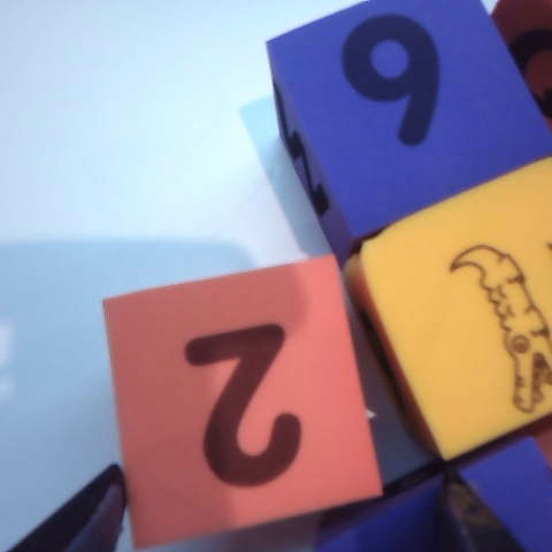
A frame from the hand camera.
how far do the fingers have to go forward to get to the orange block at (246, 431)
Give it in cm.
1.2 centimetres
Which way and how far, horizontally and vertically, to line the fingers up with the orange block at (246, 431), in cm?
Left 0.8 centimetres / up 0.1 centimetres
